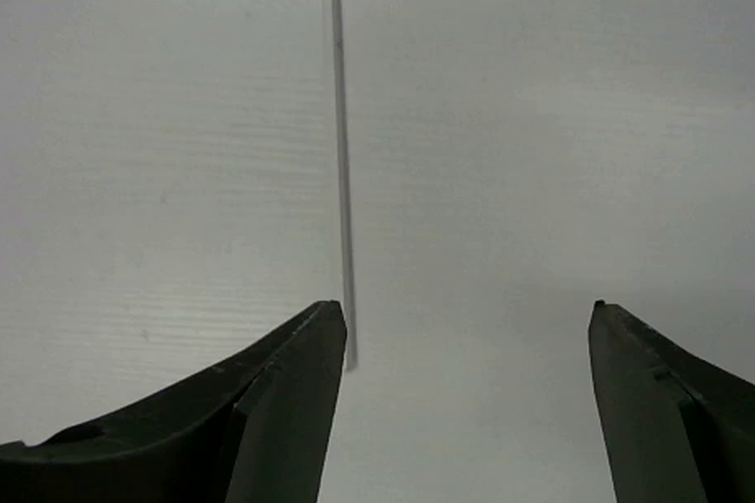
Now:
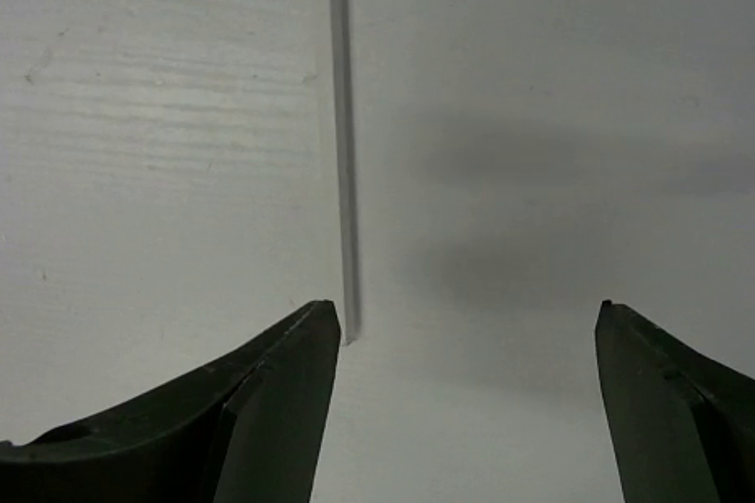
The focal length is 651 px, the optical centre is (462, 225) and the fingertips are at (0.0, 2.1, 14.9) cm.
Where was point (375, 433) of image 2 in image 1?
[370, 455]
